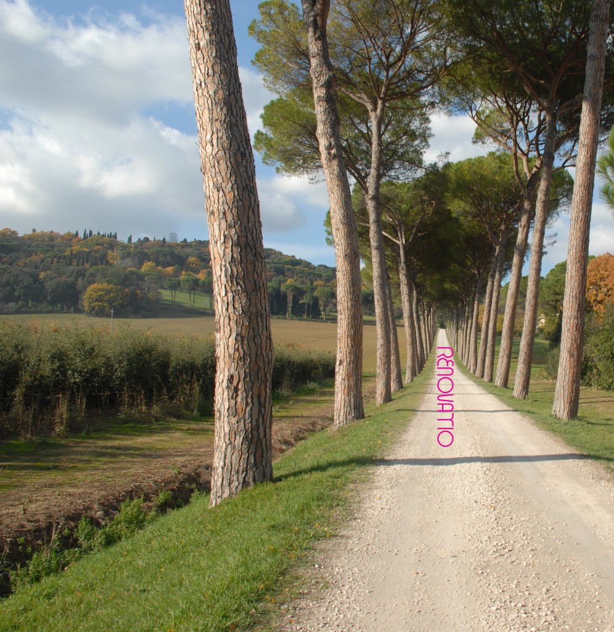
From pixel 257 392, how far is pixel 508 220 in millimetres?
20759

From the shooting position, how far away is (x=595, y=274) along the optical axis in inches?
1296

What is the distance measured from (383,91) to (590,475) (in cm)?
1225

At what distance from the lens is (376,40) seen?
14.1 meters

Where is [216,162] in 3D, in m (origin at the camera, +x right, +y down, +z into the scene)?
(-1.01, -1.71, 5.48)

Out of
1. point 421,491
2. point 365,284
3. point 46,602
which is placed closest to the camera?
point 46,602

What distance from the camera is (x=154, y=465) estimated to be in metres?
9.19

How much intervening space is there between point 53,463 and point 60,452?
0.91 m

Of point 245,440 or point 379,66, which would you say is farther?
point 379,66

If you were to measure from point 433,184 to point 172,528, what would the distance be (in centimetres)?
1969

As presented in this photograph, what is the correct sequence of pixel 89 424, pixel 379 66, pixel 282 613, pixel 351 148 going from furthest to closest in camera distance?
1. pixel 351 148
2. pixel 379 66
3. pixel 89 424
4. pixel 282 613

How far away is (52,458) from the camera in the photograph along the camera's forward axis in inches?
357

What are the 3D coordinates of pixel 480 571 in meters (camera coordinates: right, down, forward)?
(1.18, 1.73, 3.36)

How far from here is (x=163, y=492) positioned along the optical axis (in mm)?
7727

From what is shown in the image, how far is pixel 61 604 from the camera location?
12.5 feet

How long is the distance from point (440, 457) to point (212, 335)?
15.9 m

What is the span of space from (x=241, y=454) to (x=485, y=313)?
21.1 metres

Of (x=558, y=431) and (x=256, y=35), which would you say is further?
(x=256, y=35)

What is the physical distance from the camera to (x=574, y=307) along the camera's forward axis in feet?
33.6

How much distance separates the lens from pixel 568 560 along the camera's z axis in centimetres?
346

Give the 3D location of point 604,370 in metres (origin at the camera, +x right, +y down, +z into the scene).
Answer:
(12.55, 2.30, 20.88)

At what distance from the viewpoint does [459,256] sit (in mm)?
31281

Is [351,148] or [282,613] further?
[351,148]
